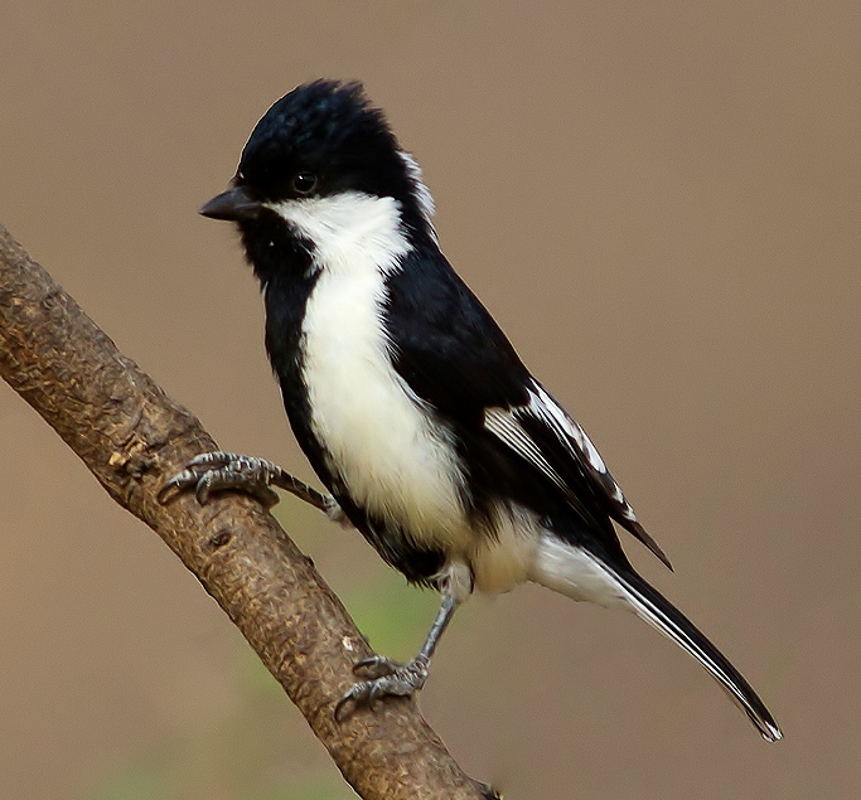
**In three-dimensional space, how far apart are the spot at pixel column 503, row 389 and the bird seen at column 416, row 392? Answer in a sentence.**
It's about 1.4 cm.

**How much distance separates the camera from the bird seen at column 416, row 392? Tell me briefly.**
Roughly 26.3 cm from the viewpoint.

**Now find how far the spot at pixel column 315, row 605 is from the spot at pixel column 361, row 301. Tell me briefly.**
About 4.7 cm.

